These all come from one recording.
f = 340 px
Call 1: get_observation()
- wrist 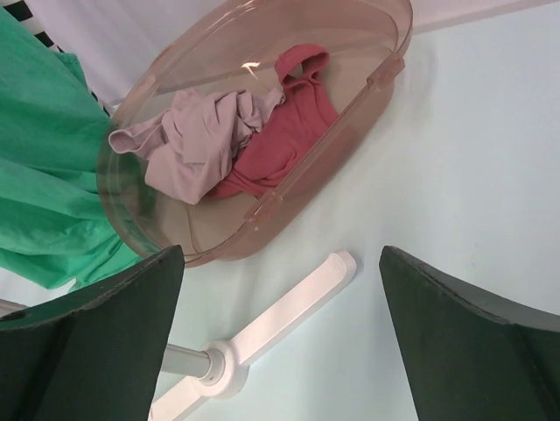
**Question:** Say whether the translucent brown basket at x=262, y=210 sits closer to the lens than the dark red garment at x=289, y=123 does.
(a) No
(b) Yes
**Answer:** b

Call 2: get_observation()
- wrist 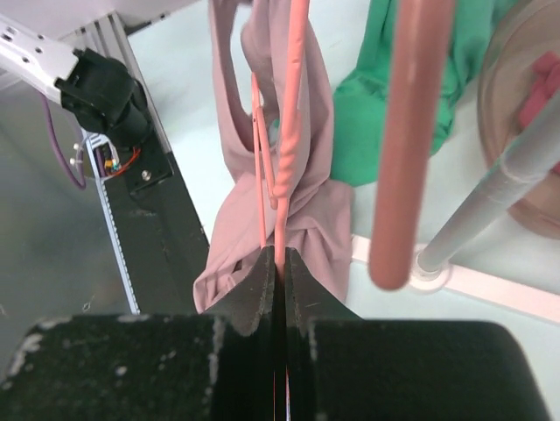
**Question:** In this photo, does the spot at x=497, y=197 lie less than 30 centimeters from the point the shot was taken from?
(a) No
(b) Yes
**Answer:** b

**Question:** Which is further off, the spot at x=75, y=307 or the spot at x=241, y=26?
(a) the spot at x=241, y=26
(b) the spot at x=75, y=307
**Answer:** a

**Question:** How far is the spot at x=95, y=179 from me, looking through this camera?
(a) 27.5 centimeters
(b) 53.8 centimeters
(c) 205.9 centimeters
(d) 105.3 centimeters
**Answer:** b

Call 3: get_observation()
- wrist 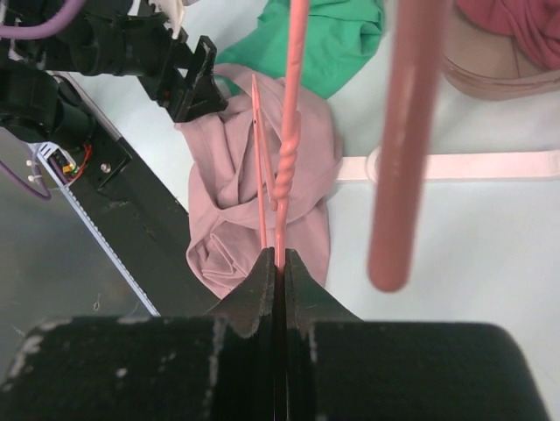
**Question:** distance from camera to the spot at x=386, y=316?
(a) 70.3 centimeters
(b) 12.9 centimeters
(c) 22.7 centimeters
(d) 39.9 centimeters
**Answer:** d

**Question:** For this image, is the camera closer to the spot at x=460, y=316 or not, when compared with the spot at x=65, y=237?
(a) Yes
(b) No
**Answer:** a

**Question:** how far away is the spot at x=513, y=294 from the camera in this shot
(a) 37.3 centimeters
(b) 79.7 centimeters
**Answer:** a

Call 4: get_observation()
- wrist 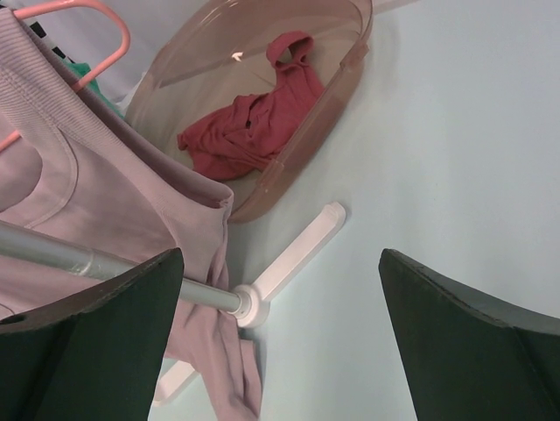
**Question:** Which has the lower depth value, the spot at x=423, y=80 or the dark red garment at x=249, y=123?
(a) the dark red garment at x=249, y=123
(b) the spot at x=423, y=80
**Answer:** b

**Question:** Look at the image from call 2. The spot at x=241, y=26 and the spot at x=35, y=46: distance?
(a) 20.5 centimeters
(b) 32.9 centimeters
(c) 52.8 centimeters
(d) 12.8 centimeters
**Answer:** b

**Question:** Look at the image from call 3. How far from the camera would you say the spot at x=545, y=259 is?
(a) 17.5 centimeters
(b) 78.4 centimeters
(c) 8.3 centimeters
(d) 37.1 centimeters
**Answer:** d

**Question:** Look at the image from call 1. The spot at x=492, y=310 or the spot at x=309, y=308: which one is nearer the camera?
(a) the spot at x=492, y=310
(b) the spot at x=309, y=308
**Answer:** a

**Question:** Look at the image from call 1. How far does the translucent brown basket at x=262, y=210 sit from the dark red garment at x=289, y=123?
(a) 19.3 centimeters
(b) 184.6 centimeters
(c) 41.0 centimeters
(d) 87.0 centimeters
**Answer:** a

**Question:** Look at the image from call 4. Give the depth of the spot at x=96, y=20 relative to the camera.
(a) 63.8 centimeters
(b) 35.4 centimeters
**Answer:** a

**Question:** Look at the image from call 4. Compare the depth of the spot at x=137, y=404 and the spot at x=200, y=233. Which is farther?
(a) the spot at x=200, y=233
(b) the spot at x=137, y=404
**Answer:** a

